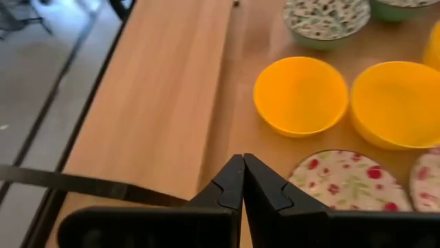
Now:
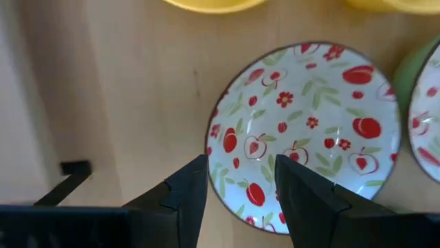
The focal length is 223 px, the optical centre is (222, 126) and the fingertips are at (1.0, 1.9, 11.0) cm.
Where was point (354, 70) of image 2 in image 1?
[371, 169]
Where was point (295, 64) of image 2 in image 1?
[337, 164]
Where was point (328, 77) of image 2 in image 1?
[359, 175]
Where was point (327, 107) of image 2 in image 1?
[363, 198]
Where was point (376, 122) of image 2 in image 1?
[394, 205]
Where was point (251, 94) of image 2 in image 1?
[311, 180]
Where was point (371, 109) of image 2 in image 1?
[389, 196]
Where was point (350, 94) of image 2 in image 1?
[374, 187]
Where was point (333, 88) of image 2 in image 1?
[364, 184]
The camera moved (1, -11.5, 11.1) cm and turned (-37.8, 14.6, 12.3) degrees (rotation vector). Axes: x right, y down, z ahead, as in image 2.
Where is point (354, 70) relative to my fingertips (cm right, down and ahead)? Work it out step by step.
Match in image 1: (371, 169)
Lens distortion: small
Corrected for the turn = (371, 169) rotated by (37.8, -14.6, -12.3) degrees = (302, -11)
Parallax in y = -11 - 70 = -81 px
Pixels from centre = -11 - 126 = -137 px
Depth = (focal length * move down - pixels from centre * move ahead) / parallax = (223 * (-11.5) - (-137) * 11.1) / (-81) = (-2564.5 - (-1520.7)) / (-81) = -1043.8 / (-81) = 12.9 cm
Right of the camera = (x - centre x) * depth / focal length = (354 - 222) * 12.9 / 223 = 7.6 cm
Down from the camera = (y - centre y) * depth / focal length = (70 - 126) * 12.9 / 223 = -3.2 cm
Offset = (right, down, depth) - fingertips = (7.6, -3.2, 12.9) - (1.0, 1.9, 11.0) = (6.6, -5.1, 1.9) cm
Is that point where the fingertips would close? no
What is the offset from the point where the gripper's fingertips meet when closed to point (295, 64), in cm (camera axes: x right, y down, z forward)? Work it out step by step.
Match in image 1: (337, 164)
Lens distortion: small
Corrected for the turn = (337, 164) rotated by (37.8, -14.6, -12.3) degrees = (271, -11)
Parallax in y = -11 - 64 = -75 px
Pixels from centre = -11 - 126 = -137 px
Depth = (focal length * move down - pixels from centre * move ahead) / parallax = (223 * (-11.5) - (-137) * 11.1) / (-75) = (-2564.5 - (-1520.7)) / (-75) = -1043.8 / (-75) = 13.9 cm
Right of the camera = (x - centre x) * depth / focal length = (295 - 222) * 13.9 / 223 = 4.6 cm
Down from the camera = (y - centre y) * depth / focal length = (64 - 126) * 13.9 / 223 = -3.9 cm
Offset = (right, down, depth) - fingertips = (4.6, -3.9, 13.9) - (1.0, 1.9, 11.0) = (3.6, -5.8, 2.9) cm
Is that point where the fingertips would close? no
